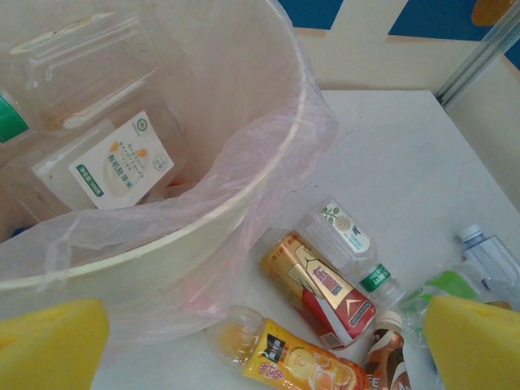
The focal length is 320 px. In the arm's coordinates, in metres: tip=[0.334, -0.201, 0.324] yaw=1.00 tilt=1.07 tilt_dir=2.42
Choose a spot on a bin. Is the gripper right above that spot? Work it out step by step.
Bin: pixel (204, 236)
Spot straight below the gripper: (190, 385)
Error right in the image ≈ -0.019 m (measured in the arm's xy plane; from this camera angle, the point appears right of the landing spot)
Error up in the image ≈ 0.034 m
Image right, in the arm's axes = (cos(yaw), sin(yaw)) = (cos(1.00), sin(1.00)) = (0.540, 0.841)
Image up, in the arm's axes = (-sin(yaw), cos(yaw)) = (-0.841, 0.540)
Move = error right · image right + error up · image up = -0.019 · (0.540, 0.841) + 0.034 · (-0.841, 0.540) = (-0.039, 0.002) m
Goal = tip + move = (0.334, -0.201) + (-0.039, 0.002) = (0.295, -0.199) m
Distance to move = √((-0.039)² + 0.002²) = 0.039 m
Lined up (within 0.02 m)? 0.039 ≥ 0.02, so no
